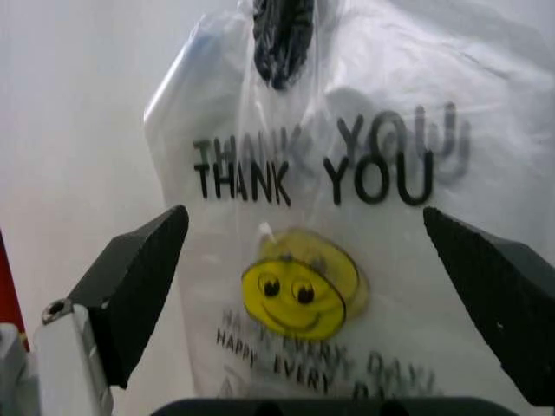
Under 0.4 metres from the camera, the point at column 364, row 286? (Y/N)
Y
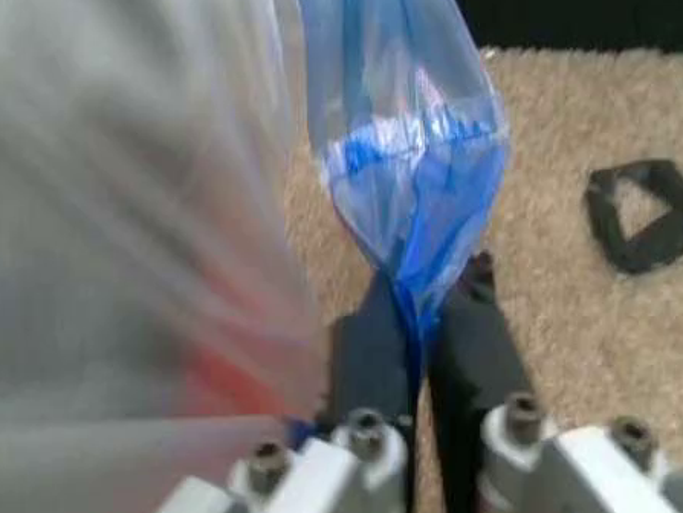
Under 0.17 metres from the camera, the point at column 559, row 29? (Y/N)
N
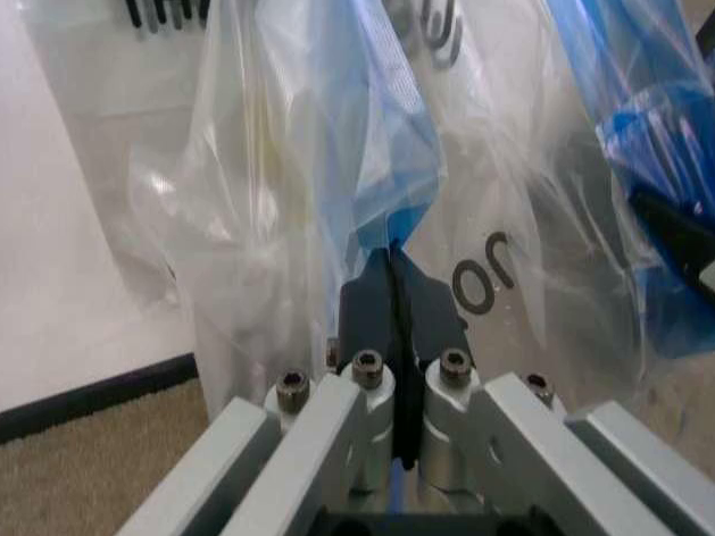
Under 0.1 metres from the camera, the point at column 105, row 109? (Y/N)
N
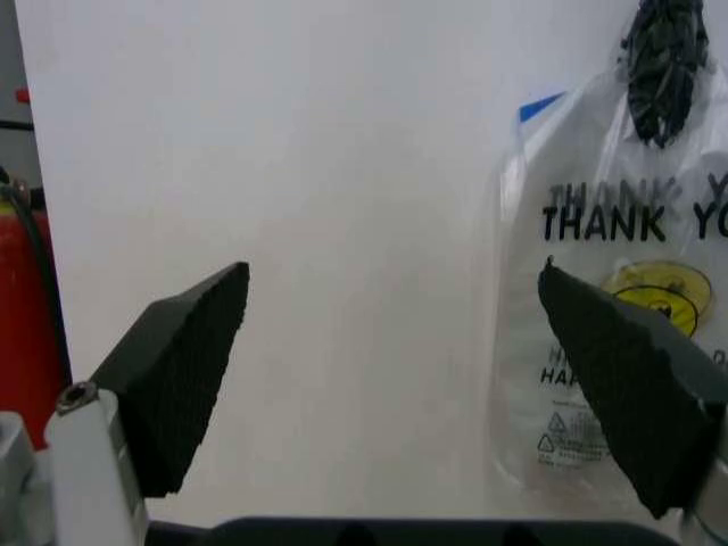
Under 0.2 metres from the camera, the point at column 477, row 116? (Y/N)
N
